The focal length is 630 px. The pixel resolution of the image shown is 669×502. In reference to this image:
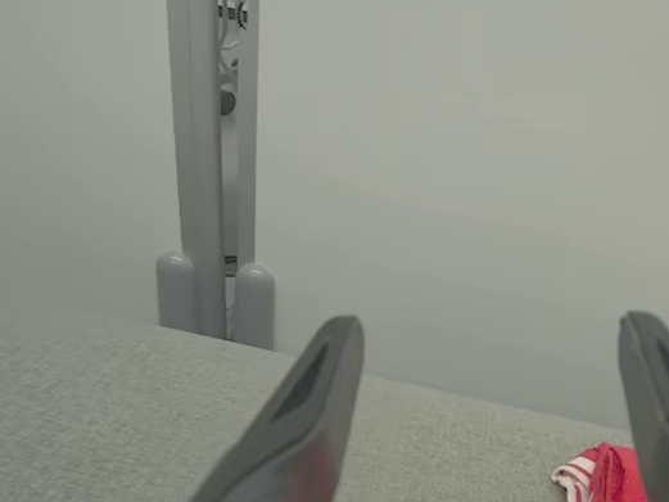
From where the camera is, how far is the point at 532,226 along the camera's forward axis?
0.554m

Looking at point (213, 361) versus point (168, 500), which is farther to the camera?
point (213, 361)

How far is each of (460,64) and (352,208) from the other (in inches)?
6.74

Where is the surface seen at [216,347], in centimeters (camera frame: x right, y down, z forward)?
(-6.2, 5.2, 36.3)

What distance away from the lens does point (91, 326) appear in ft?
1.221

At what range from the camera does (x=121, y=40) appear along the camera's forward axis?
23.70 inches

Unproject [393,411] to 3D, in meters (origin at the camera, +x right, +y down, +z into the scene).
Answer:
(0.030, 0.082, 0.321)

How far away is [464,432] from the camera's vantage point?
31.0 centimetres

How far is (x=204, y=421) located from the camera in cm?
30.4

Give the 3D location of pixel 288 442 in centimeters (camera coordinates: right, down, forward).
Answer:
(-0.6, 2.4, 8.1)

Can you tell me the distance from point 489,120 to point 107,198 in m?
0.385

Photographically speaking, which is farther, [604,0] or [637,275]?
[637,275]

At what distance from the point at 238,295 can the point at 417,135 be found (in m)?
0.263

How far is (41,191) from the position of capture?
27.92 inches

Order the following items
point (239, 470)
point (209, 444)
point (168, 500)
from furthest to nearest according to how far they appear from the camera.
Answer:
point (209, 444)
point (168, 500)
point (239, 470)

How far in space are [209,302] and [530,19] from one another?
424 millimetres

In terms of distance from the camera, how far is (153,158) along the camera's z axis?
2.120 feet

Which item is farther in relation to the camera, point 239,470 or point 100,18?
point 100,18

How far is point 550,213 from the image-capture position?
0.542 meters

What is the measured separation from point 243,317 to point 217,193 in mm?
136

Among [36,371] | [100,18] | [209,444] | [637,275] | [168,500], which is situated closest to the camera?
[168,500]

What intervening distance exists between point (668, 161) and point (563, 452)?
0.302 m

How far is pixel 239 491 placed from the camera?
0.247 ft
